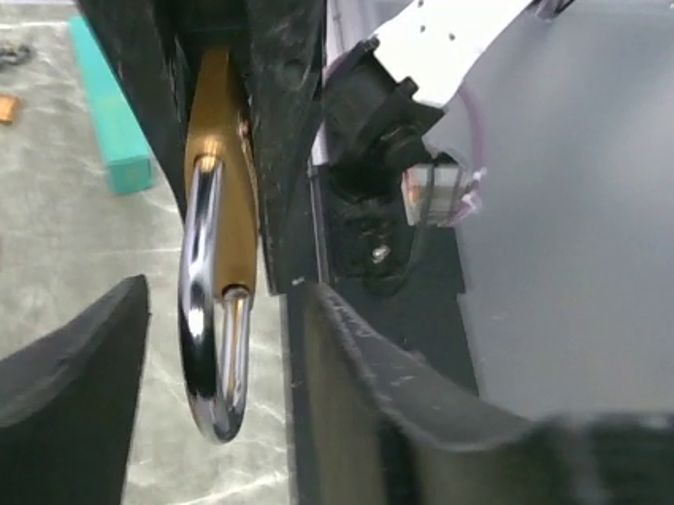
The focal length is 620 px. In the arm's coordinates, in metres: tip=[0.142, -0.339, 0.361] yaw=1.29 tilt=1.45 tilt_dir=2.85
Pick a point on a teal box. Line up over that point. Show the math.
Teal box: at (124, 146)
Going straight down, the gripper lands at: (227, 303)
Offset right in the image: about -0.098 m
Offset up in the image: about 0.277 m
Image right, in the arm's axes = (cos(yaw), sin(yaw)) = (cos(1.29), sin(1.29)) = (0.277, 0.961)
Image up, in the arm's axes = (-sin(yaw), cos(yaw)) = (-0.961, 0.277)
Move = offset right * image right + offset up * image up = -0.098 * (0.277, 0.961) + 0.277 * (-0.961, 0.277) = (-0.293, -0.017) m
Target = tip + move = (0.142, -0.339) + (-0.293, -0.017) = (-0.151, -0.356) m
Length of the move = sqrt((-0.293)^2 + (-0.017)^2) = 0.293 m
Lined up before moving (within 0.02 m)? 0.293 >= 0.02, so no
